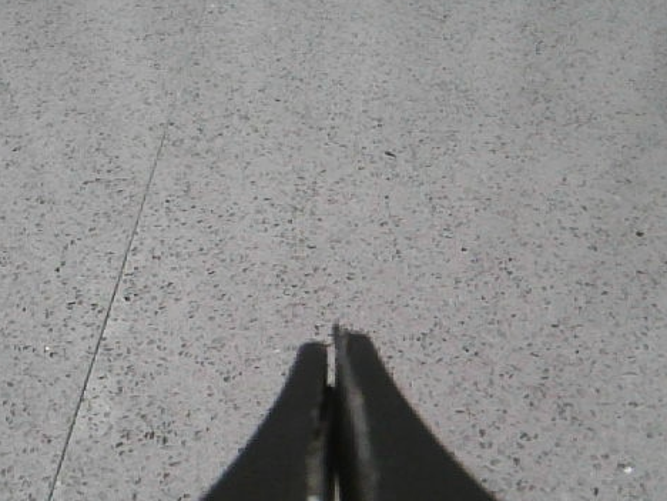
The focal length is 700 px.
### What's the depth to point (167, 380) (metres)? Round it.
0.28 m

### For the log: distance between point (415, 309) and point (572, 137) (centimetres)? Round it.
15 cm

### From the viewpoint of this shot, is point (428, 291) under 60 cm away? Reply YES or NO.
YES

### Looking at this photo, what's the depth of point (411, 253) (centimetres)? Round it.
32 cm

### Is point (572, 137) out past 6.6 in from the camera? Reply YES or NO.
YES

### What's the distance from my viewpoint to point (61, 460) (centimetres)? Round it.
26 cm

